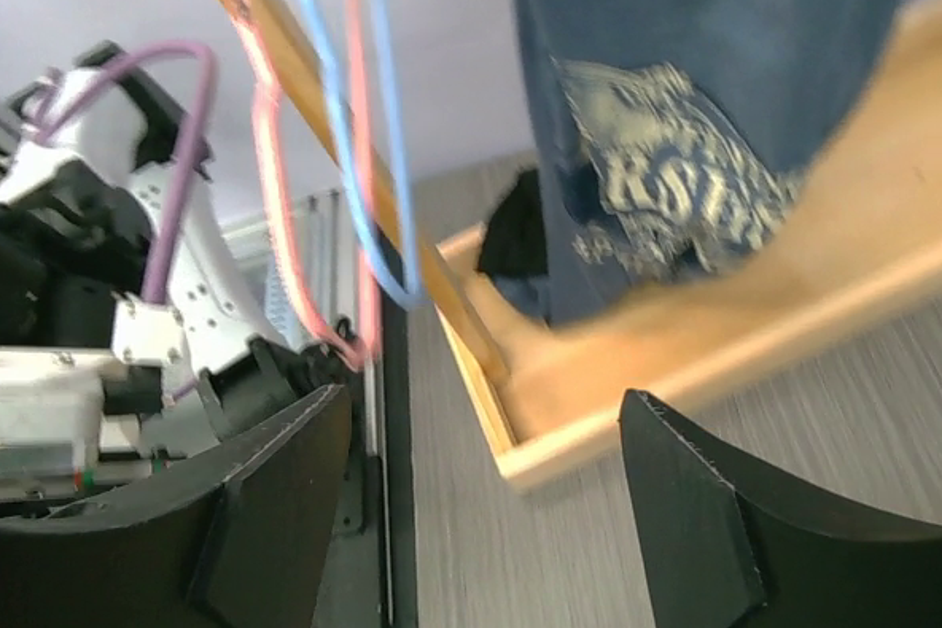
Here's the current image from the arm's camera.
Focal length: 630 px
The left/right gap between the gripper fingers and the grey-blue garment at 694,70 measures 11 cm to the right.
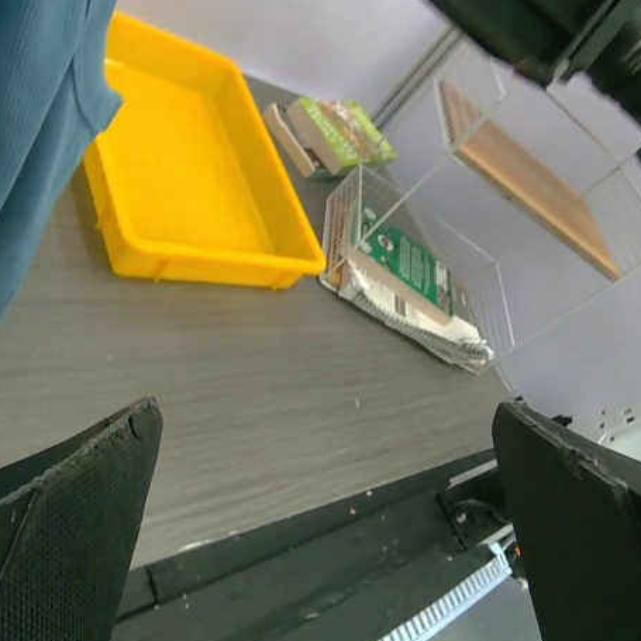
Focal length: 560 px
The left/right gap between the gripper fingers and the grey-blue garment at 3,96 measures 12 cm to the left.
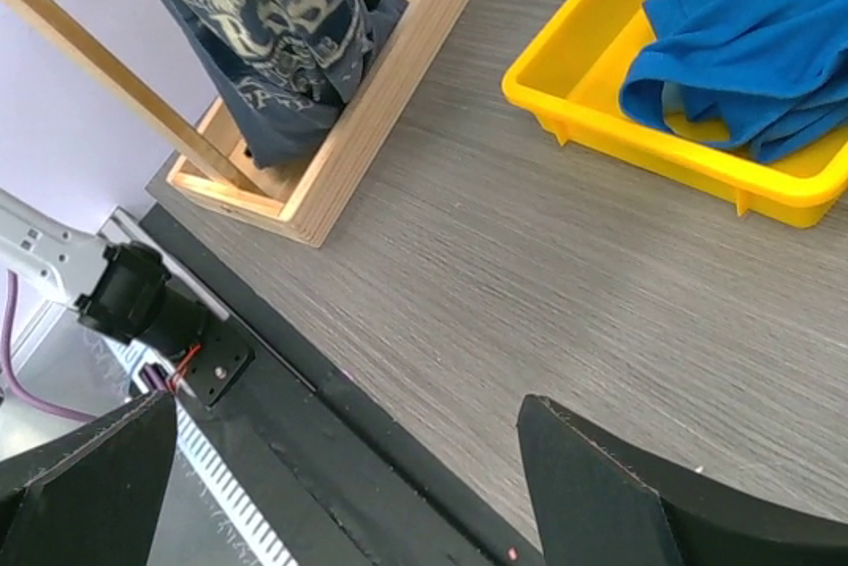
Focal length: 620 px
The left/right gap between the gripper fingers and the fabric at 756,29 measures 23 cm to the right.
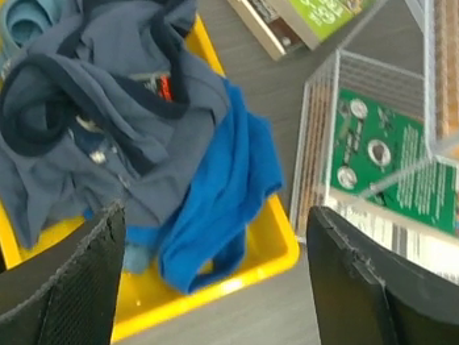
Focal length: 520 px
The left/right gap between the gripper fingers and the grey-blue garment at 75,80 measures 12 cm to the left.
